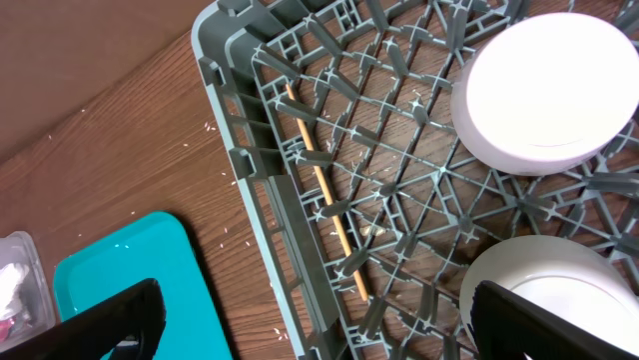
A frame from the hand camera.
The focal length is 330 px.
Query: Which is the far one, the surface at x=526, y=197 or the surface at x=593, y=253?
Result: surface at x=526, y=197
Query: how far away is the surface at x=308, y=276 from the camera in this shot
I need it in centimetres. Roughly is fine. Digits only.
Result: 32
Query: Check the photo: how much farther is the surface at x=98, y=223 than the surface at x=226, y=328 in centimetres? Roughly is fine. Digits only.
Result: 9
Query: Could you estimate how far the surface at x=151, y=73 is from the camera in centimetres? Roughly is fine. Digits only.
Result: 47
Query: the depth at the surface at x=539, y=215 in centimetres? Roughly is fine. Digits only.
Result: 28
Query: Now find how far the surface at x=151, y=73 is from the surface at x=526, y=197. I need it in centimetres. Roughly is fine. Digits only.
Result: 49
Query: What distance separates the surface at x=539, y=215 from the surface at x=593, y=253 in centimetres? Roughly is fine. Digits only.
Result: 5
